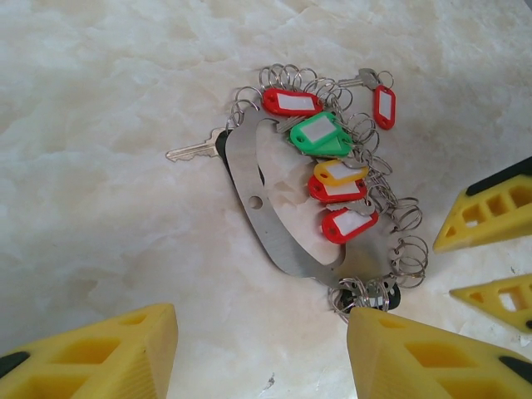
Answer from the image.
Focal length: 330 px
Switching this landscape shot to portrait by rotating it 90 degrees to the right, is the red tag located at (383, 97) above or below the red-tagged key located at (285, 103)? Below.
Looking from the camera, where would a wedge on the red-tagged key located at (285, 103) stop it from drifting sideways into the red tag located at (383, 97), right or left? Right.
